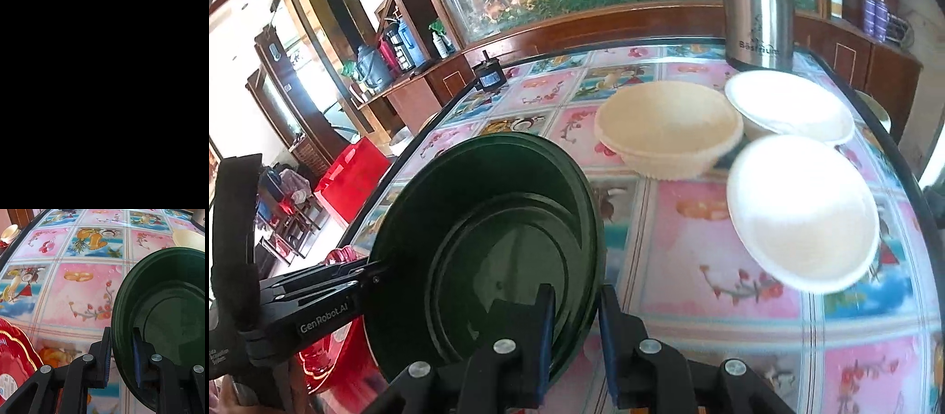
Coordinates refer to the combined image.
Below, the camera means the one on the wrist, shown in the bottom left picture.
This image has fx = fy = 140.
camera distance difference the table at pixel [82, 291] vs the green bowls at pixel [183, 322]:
3.0 inches
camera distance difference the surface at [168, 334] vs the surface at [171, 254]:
0.8 inches
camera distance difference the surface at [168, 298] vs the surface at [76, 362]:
3.2 inches
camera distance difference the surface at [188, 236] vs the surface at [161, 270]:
4.5 inches
